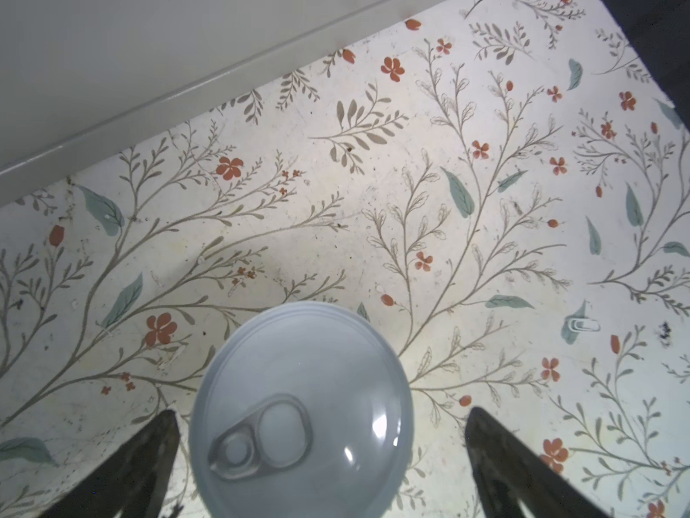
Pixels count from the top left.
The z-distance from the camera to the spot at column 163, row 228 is 6 inches.
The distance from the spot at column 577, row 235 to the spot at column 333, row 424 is 8 inches.
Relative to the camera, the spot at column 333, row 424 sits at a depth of 4 inches.
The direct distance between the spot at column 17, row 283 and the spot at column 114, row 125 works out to 3 inches.
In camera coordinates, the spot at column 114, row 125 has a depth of 5 inches.
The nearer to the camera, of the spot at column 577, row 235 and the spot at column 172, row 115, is the spot at column 172, row 115.
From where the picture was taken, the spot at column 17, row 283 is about 5 inches away.
